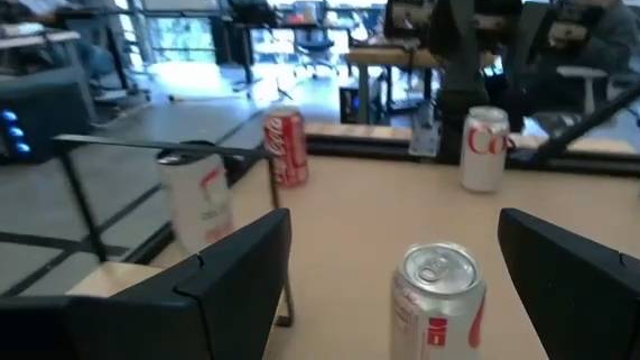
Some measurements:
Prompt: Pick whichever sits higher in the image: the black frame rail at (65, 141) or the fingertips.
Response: In the image, the black frame rail at (65, 141) appears higher than the fingertips.

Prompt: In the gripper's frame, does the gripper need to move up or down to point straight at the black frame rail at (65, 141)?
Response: It's down in the gripper's frame.

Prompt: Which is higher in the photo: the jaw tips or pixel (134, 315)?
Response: The jaw tips are higher in the photo.

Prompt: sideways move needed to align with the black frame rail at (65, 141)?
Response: Something like 27.6 cm to the left.

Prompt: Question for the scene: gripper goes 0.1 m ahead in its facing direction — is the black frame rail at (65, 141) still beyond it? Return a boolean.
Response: True

